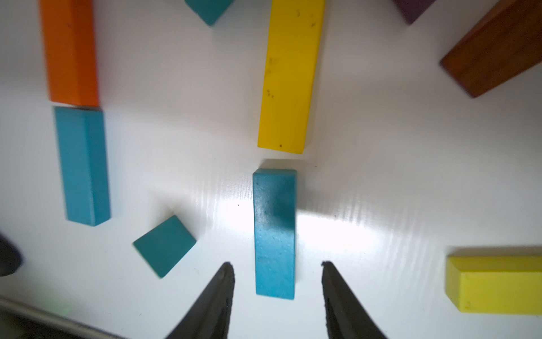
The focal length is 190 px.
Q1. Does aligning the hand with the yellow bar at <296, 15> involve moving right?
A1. Yes.

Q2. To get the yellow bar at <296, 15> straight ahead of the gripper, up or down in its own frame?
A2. Up.

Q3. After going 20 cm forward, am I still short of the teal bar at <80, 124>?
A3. No.

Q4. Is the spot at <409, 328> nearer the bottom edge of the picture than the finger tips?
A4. Yes.

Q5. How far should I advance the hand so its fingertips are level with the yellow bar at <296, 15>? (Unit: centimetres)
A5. 7 cm.

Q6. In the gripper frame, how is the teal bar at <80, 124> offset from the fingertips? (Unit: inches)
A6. Left 6 in, up 2 in, forward 3 in.

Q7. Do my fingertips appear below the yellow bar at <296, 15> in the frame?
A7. Yes.

